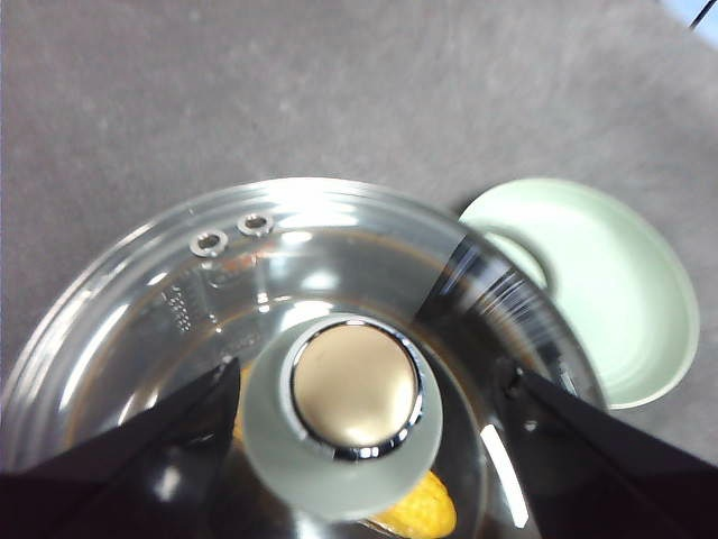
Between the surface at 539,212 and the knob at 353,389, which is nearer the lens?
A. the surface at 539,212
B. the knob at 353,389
B
